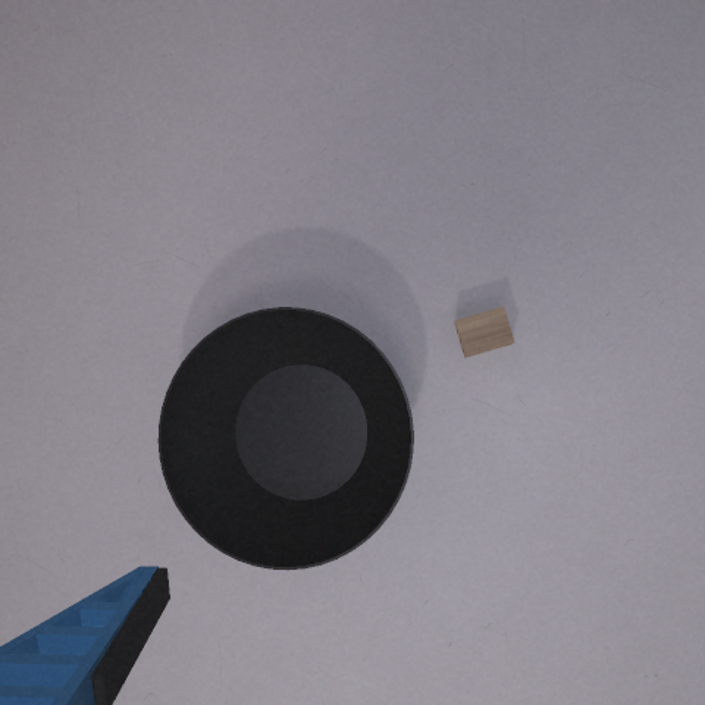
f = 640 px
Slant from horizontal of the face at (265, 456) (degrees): 0
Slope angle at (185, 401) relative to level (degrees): 59
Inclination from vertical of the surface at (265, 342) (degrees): 36
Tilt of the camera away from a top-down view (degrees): 9
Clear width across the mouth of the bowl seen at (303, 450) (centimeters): 12.8
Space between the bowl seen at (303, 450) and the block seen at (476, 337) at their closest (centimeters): 4.3
